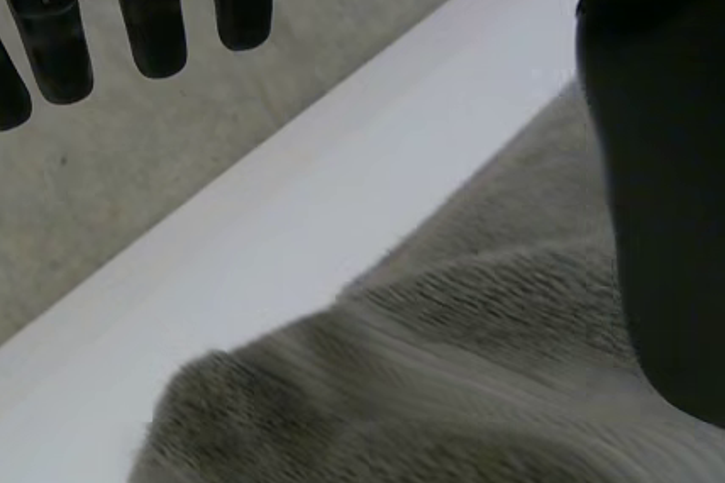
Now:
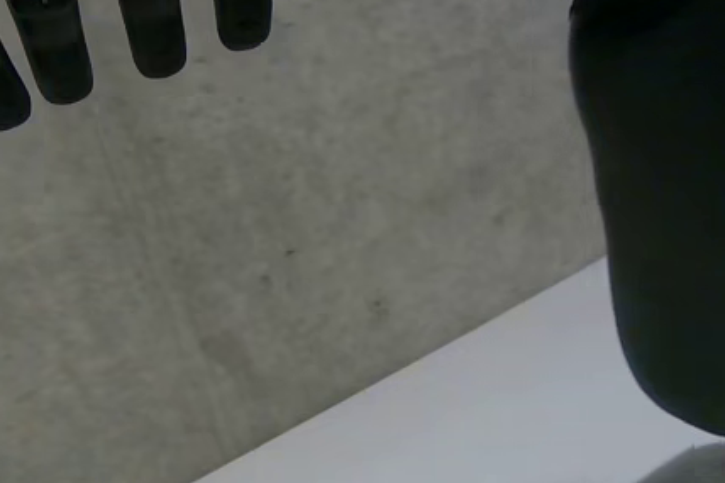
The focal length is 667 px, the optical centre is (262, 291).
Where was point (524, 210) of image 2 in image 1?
out of view
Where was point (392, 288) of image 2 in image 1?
out of view
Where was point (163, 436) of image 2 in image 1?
[217, 110]
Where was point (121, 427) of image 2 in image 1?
[176, 107]
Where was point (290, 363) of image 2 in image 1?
[325, 20]
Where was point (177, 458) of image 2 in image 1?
[234, 129]
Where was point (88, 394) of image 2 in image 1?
[139, 77]
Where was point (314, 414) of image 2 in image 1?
[355, 69]
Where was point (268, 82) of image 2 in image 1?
out of view
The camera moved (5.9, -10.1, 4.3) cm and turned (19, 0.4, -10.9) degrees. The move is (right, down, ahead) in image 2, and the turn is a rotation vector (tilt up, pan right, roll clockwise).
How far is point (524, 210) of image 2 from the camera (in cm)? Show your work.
Same point in image 1: out of view, so can't triangulate
Estimated depth ≈ 81.3 cm
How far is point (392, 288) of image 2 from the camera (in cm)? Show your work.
Same point in image 1: out of view, so can't triangulate
Estimated depth ≈ 73.7 cm
